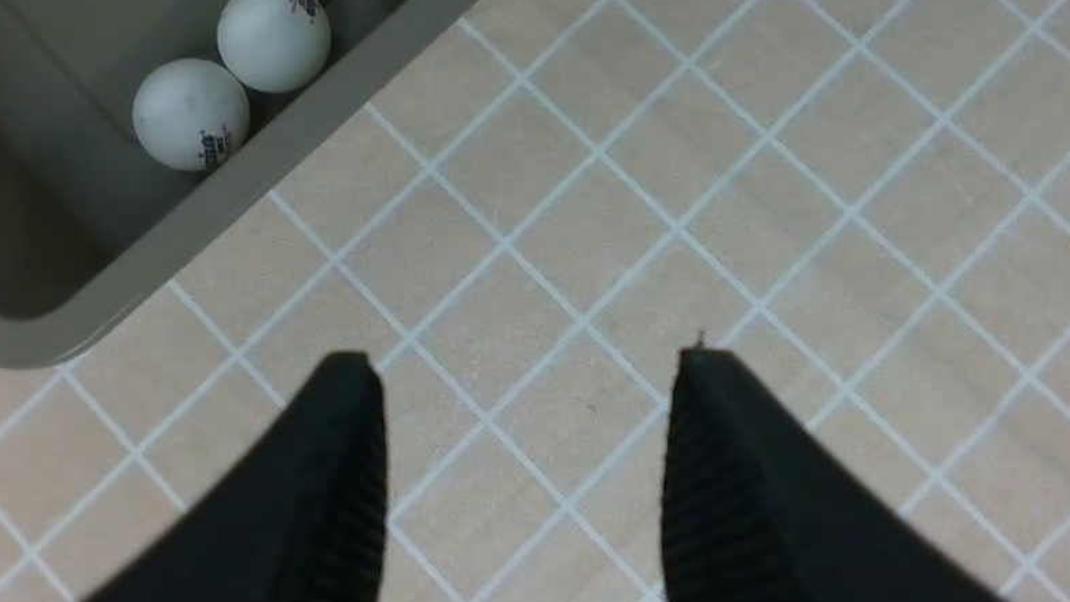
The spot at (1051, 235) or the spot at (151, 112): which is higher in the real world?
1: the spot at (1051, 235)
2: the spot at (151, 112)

2

